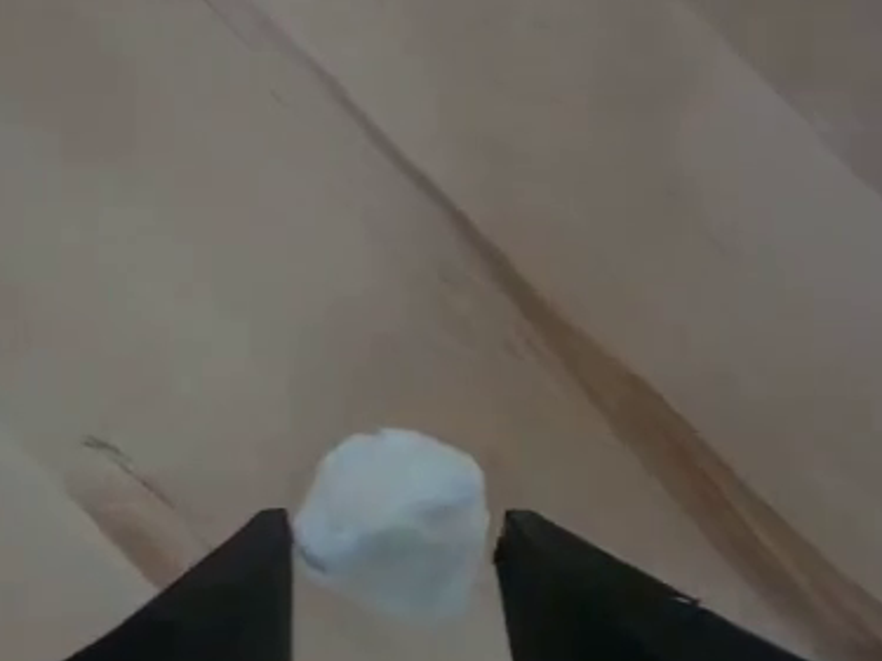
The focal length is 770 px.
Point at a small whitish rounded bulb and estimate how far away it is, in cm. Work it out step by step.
Position in the image: (391, 521)
Edge pixels: (364, 600), (429, 436)
Size in the image = sqrt((429 - 364)^2 + (600 - 436)^2) = 176 px
Actual size ≈ 2.8 cm
Depth = focal length * actual size / size in the image = 770 * 2.8 / 176 = 12.2 cm
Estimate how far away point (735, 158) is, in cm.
12.0
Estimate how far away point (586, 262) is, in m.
0.127
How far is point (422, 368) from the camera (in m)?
0.135
